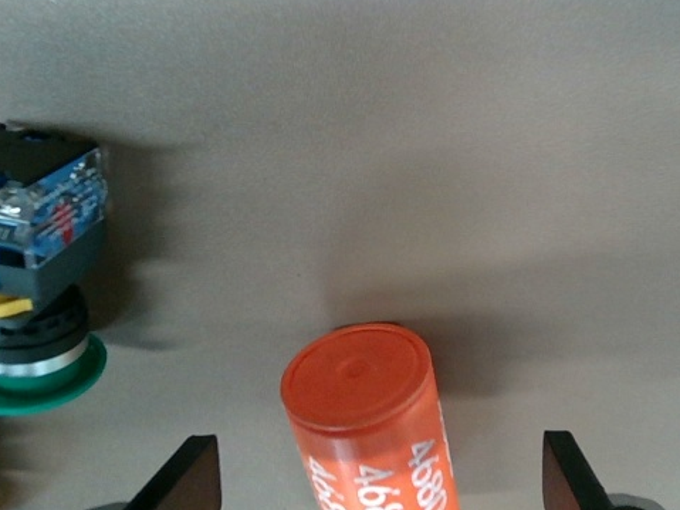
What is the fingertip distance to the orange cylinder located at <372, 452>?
1.1 centimetres

